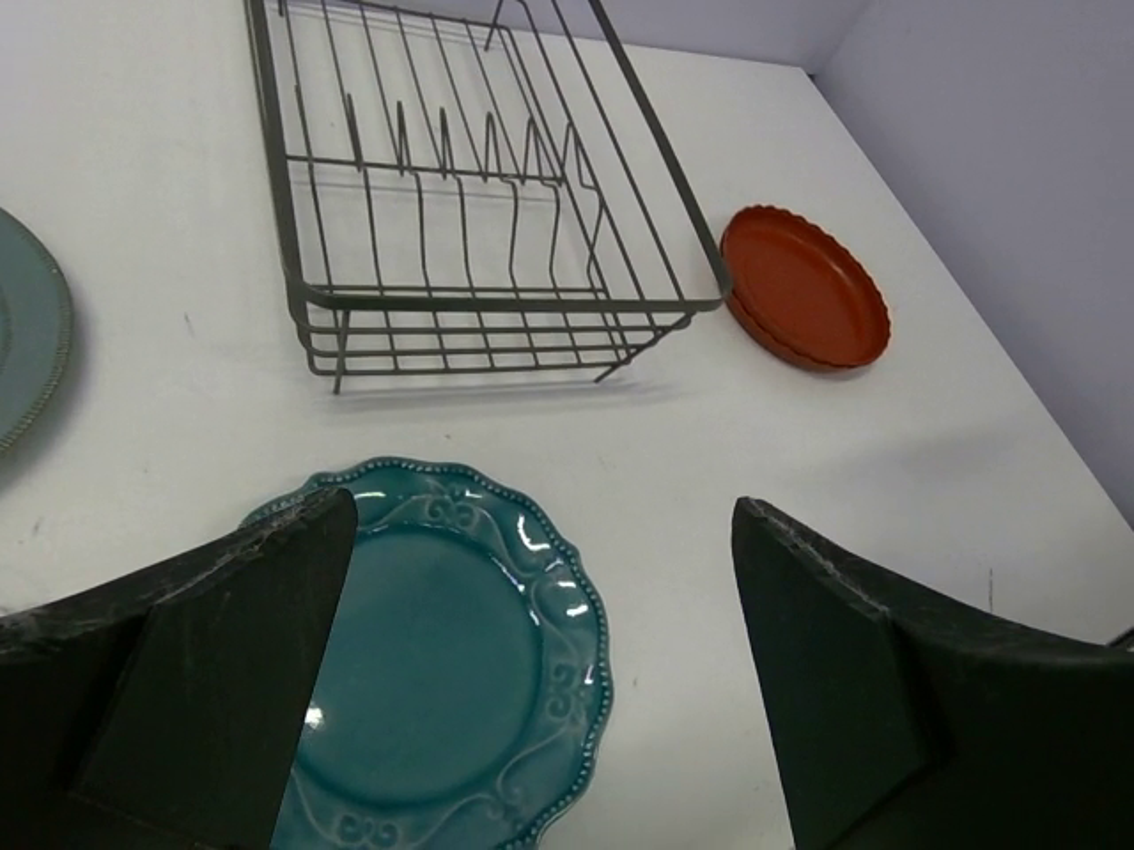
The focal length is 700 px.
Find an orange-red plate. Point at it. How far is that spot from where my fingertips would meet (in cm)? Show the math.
Where the fingertips would meet: pixel (538, 509), depth ≈ 14.9 cm
Orange-red plate: pixel (805, 300), depth ≈ 61.1 cm
Forward = object depth − fingertip depth = 61.1 − 14.9 = 46.2 cm
Right of the fingertips ≈ 21.6 cm
Down from the fingertips ≈ -13.2 cm
Straight-line distance = √(forward² + right² + down²) = √(46.2² + 21.6² + (-13.2)²) = 52.7 cm
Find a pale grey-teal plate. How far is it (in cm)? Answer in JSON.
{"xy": [32, 287], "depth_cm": 35.3}
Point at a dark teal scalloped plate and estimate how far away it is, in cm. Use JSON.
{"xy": [463, 700], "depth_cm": 34.5}
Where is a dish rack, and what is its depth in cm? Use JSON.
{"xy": [479, 202], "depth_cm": 52.3}
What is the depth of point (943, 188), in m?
0.768
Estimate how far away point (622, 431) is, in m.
0.469
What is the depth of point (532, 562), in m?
0.383
